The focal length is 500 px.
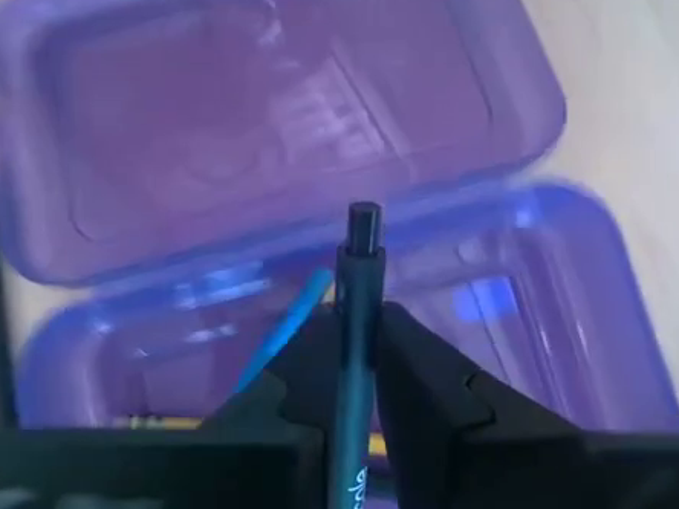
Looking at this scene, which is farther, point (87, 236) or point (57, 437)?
point (87, 236)

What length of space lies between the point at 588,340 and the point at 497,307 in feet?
0.125

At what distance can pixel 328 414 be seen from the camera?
0.207 ft

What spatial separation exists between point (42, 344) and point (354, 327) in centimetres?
15.6

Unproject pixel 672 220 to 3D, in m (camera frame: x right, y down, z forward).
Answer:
(0.139, -0.014, 0.214)

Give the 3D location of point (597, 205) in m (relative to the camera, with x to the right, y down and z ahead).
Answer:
(0.106, -0.020, 0.210)

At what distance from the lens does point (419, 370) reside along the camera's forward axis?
0.076 m

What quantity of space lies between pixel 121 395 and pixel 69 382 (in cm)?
2.1

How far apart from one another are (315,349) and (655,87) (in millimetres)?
217

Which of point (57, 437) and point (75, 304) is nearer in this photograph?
point (57, 437)

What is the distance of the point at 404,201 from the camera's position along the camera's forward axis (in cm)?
20.8

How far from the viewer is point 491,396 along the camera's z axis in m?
0.068

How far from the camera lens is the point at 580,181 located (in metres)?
0.215

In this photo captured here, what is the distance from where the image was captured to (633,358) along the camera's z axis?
20.4 cm

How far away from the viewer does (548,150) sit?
0.215 metres

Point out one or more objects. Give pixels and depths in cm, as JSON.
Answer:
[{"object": "black pen", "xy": [357, 283], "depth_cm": 9.6}]

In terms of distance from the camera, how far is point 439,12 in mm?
221

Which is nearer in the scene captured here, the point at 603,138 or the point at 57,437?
the point at 57,437
